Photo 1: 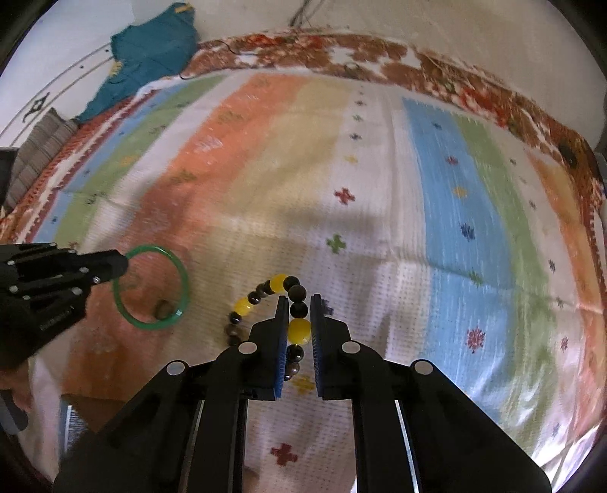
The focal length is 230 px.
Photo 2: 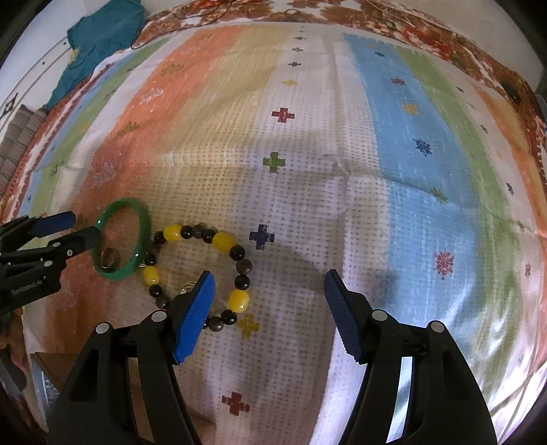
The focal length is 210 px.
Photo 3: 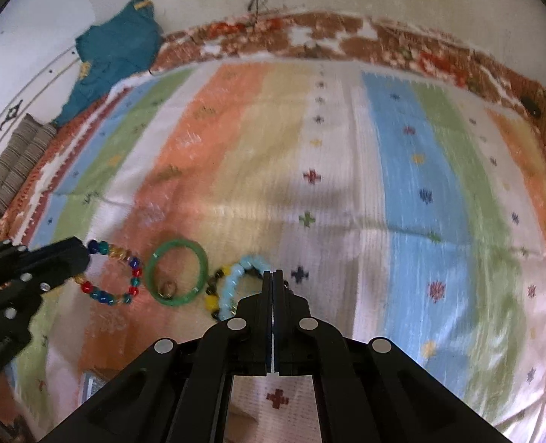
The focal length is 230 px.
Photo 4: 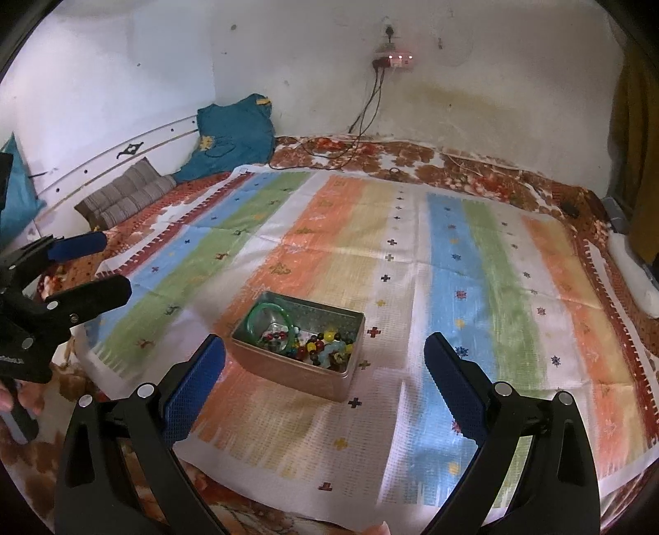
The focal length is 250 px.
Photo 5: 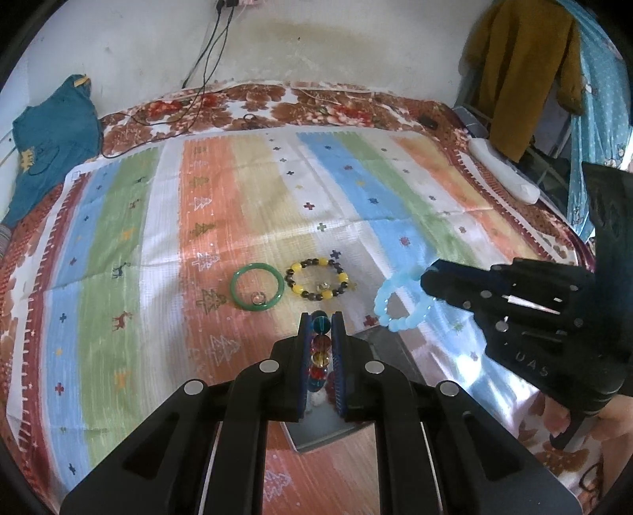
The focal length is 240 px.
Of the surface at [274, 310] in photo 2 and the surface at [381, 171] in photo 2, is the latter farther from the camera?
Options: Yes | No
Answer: Yes
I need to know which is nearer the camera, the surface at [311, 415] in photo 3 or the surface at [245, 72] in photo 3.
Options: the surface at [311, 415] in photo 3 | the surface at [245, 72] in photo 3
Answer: the surface at [311, 415] in photo 3
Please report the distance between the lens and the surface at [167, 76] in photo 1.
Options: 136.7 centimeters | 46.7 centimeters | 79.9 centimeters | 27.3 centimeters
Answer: 46.7 centimeters
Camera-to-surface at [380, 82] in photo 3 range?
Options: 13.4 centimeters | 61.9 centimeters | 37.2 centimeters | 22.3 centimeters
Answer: 37.2 centimeters
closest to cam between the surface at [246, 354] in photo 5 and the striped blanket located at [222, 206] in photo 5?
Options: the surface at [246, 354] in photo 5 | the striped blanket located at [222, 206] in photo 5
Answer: the surface at [246, 354] in photo 5
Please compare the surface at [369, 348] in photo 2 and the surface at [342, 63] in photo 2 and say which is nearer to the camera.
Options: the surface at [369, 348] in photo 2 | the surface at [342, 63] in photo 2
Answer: the surface at [369, 348] in photo 2
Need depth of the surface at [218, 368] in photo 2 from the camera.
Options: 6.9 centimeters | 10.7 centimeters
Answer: 10.7 centimeters
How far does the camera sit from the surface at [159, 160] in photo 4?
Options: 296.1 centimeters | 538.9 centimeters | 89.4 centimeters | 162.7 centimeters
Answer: 89.4 centimeters
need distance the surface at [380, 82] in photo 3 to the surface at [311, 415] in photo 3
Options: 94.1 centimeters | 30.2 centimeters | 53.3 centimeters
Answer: 53.3 centimeters
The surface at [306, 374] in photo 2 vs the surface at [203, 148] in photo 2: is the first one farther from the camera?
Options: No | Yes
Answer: No
